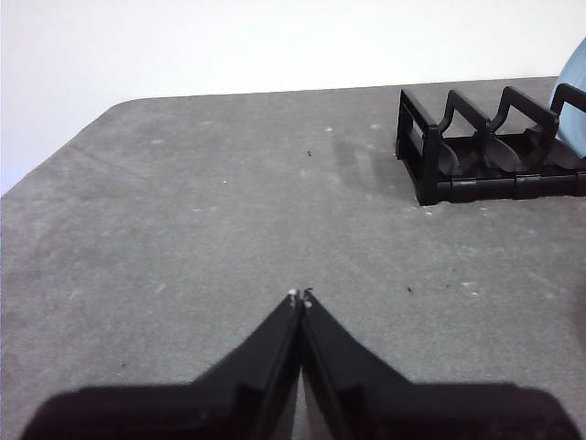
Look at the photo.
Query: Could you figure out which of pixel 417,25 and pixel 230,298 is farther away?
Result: pixel 417,25
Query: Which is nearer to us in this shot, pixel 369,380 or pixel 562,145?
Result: pixel 369,380
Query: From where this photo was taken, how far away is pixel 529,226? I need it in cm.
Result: ~35.8cm
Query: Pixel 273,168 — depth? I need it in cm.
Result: ~48.0cm
